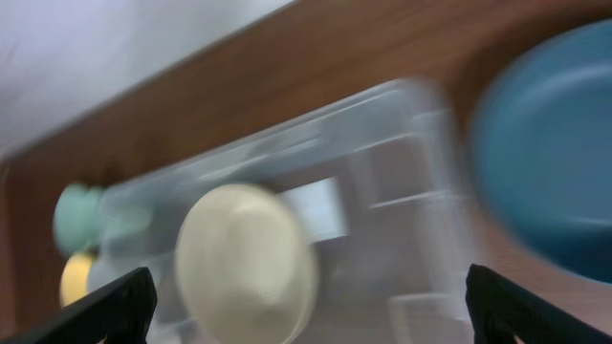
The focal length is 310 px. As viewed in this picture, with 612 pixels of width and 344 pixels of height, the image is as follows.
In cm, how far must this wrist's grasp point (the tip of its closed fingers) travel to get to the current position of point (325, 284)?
30.5

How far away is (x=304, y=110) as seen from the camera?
1.315 feet

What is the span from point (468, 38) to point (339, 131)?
0.542ft

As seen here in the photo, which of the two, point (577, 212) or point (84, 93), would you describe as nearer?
point (577, 212)

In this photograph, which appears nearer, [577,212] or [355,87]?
[577,212]

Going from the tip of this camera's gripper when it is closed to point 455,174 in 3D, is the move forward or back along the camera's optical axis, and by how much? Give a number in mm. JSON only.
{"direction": "forward", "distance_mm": 225}

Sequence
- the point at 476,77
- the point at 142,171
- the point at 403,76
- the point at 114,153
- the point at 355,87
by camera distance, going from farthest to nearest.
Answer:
the point at 114,153, the point at 142,171, the point at 355,87, the point at 403,76, the point at 476,77

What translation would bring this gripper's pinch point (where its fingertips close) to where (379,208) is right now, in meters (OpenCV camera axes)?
(0.087, 0.008, 0.258)

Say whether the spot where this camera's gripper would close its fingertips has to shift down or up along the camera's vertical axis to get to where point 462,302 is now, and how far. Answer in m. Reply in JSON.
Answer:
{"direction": "down", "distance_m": 0.099}

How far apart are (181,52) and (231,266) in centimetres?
34.1

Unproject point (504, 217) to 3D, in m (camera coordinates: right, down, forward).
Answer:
(0.189, 0.044, 0.290)

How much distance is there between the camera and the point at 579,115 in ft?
0.903

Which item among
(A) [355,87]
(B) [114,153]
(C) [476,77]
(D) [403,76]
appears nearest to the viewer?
(C) [476,77]

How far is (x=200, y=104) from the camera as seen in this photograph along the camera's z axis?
1.594 ft

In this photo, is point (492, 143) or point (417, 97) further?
point (417, 97)

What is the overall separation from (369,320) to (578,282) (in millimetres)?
201

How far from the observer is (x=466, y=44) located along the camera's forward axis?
0.320 meters

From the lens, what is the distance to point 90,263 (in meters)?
0.531

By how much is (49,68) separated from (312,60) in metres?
0.407

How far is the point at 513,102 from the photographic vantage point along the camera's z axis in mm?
298

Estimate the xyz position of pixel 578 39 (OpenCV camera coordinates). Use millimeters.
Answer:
(235, -112, 263)

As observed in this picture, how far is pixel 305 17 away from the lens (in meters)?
0.405

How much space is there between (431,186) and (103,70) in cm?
52.7

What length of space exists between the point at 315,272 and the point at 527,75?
31.0 cm

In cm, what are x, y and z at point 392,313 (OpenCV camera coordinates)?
(10.0, 16.0, 34.4)

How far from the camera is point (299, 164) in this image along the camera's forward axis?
0.399 meters

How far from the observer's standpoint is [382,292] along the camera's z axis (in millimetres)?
350
